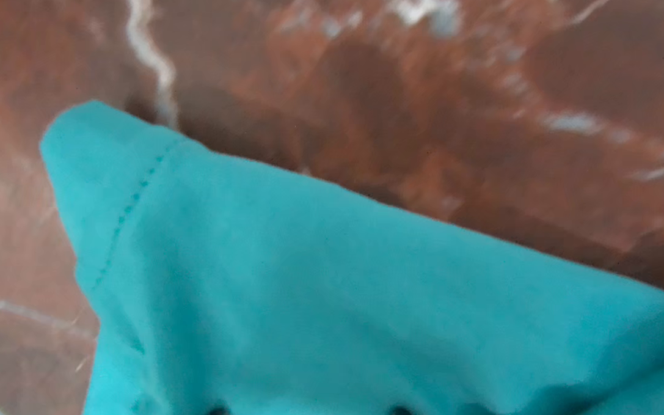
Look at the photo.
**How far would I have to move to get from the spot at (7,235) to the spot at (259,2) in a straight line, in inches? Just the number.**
3.0

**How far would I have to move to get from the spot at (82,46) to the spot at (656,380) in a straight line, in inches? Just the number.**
5.1

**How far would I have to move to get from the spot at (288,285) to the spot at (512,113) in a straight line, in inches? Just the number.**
2.1

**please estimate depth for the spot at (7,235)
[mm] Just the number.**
91

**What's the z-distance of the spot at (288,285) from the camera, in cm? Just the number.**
8.7

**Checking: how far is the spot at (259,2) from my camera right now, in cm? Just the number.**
7.5

